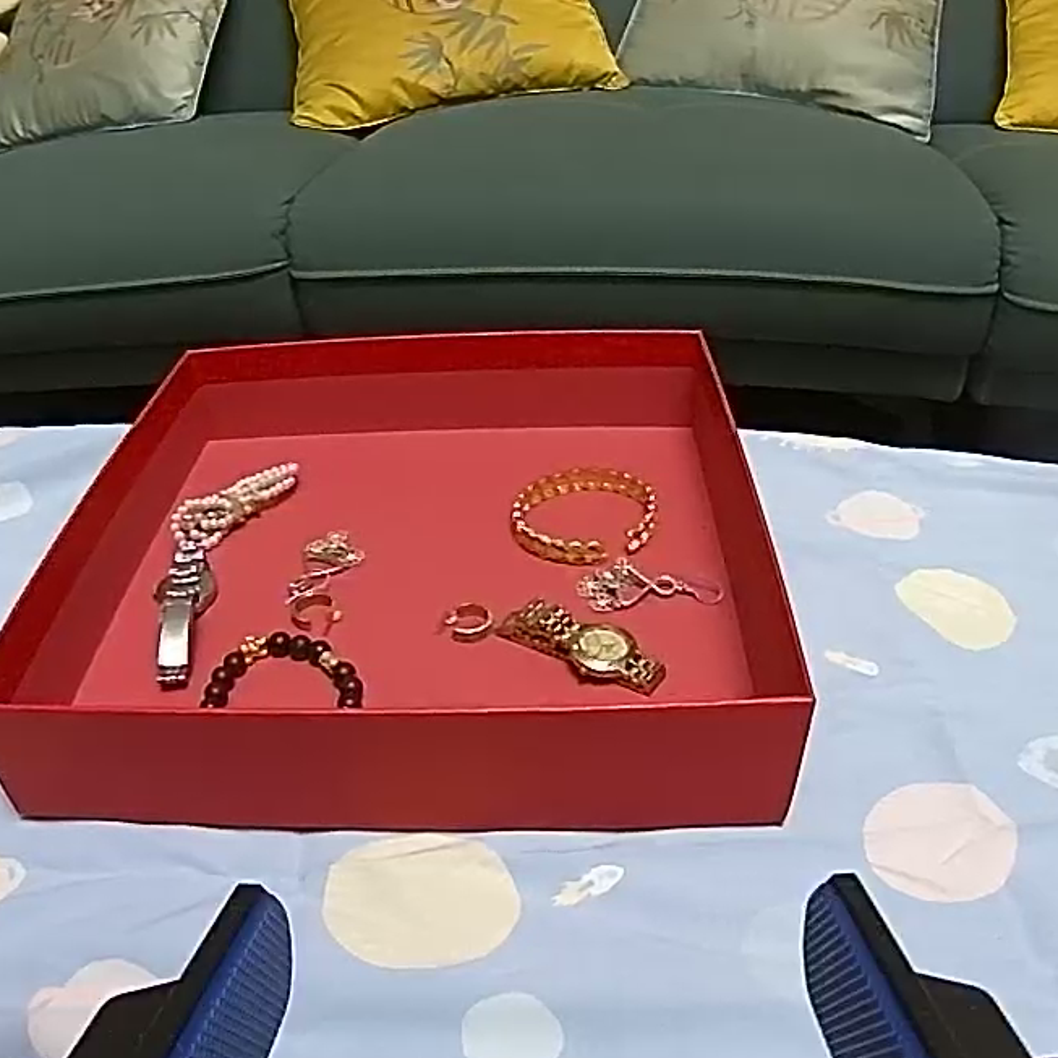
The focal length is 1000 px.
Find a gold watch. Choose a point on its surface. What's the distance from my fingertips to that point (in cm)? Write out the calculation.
Where the fingertips would meet: pixel (548, 904), depth ≈ 12.9 cm
Gold watch: pixel (598, 650), depth ≈ 32.8 cm
Forward = object depth − fingertip depth = 32.8 − 12.9 = 19.9 cm
Right of the fingertips ≈ 1.8 cm
Down from the fingertips ≈ -3.0 cm
Straight-line distance = √(forward² + right² + down²) = √(19.9² + 1.8² + (-3.0)²) = 20.2 cm
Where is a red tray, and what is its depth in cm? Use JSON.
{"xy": [409, 444], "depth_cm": 45.1}
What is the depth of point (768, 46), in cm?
108.3
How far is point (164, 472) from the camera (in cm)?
41.0
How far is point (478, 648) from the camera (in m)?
0.344
